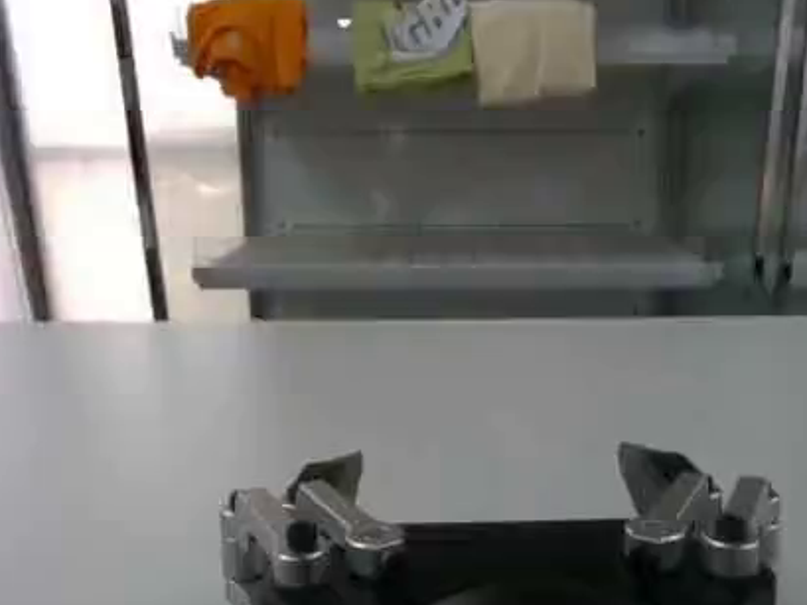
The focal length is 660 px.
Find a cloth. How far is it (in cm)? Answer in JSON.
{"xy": [535, 28], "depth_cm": 100.6}
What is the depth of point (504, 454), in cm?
34.1
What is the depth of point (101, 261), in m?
1.720
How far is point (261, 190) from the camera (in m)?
1.430
